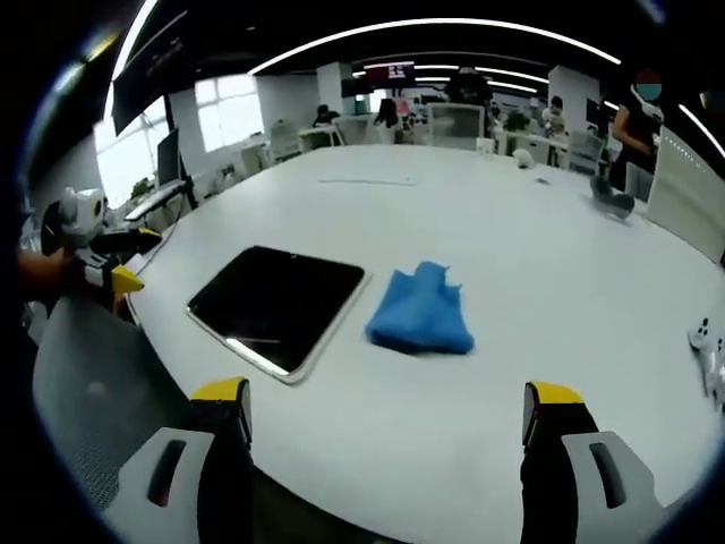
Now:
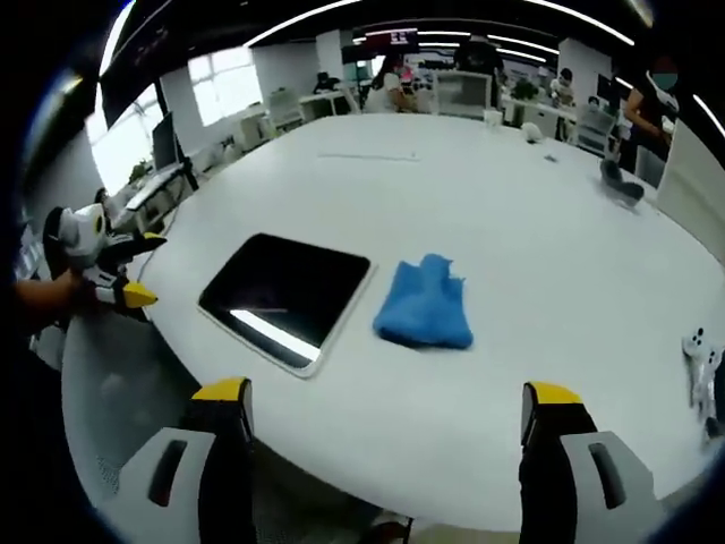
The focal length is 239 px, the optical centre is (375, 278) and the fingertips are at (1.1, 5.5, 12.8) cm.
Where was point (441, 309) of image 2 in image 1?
[438, 313]
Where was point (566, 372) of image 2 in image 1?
[572, 374]
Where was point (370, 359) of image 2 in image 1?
[363, 365]
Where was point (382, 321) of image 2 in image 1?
[376, 324]
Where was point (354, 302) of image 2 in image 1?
[347, 308]
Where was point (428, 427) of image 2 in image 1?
[427, 437]
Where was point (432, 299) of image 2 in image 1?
[429, 303]
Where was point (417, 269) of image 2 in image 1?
[412, 277]
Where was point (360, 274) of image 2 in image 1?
[354, 283]
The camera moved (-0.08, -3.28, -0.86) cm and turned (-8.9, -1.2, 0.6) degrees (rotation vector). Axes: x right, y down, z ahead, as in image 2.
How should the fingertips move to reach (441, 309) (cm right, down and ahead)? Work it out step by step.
Same point in image 1: (438, 313)
Lens distortion: small
Corrected for the turn = (438, 313) rotated by (8.9, 1.2, -0.6) degrees = (443, 275)
Parallax in y = 275 − 309 = -34 px
Pixels from centre = 275 − 278 = -3 px
Depth = (focal length × move down − pixels from centre × move ahead) ÷ parallax = (239 × (-3.28) − (-3) × (-0.86)) ÷ (-34) = (-783.92 − 2.58) ÷ (-34) = -786.5 ÷ (-34) = 23.1 cm
Right of the camera ≈ 6.6 cm
Down from the camera ≈ 3.2 cm
Offset = (right, down, depth) − fingertips = (6.6, 3.2, 23.1) − (1.1, 5.5, 12.8) = (5.5, -2.3, 10.3) cm
Between the fingers? no
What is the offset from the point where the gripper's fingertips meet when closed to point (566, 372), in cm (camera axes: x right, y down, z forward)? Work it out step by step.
Same point in image 1: (572, 374)
Lens distortion: noticeable, but triangulation still works here
Corrected for the turn = (572, 374) rotated by (8.9, 1.2, -0.6) degrees = (572, 332)
Parallax in y = 332 − 372 = -40 px
Pixels from centre = 332 − 278 = 54 px
Depth = (focal length × move down − pixels from centre × move ahead) ÷ parallax = (239 × (-3.28) − 54 × (-0.86)) ÷ (-40) = (-783.92 − (-46.44)) ÷ (-40) = -737.48 ÷ (-40) = 18.4 cm
Right of the camera ≈ 21.0 cm
Down from the camera ≈ 10.3 cm
Offset = (right, down, depth) − fingertips = (21.0, 10.3, 18.4) − (1.1, 5.5, 12.8) = (19.9, 4.8, 5.6) cm
Between the fingers? no
